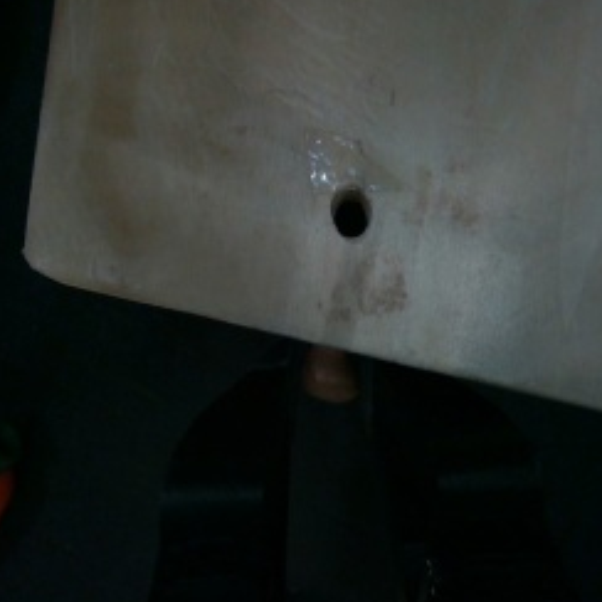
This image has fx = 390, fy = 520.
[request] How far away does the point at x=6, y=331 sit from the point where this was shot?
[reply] 0.220 metres
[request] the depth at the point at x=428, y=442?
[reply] 0.075 metres
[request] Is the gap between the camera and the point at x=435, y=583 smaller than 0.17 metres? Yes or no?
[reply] yes
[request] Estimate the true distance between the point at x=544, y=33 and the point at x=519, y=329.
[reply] 0.050 metres
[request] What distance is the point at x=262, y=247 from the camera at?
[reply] 0.092 metres
